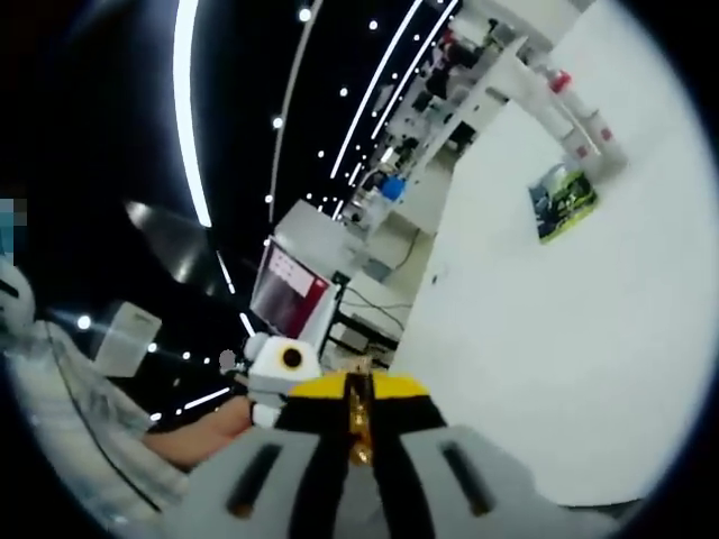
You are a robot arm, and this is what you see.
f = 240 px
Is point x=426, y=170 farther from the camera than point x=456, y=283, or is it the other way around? point x=426, y=170
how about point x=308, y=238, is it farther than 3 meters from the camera yes
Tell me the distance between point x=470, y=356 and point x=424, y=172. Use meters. 2.57
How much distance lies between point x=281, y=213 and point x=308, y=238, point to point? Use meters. 0.91
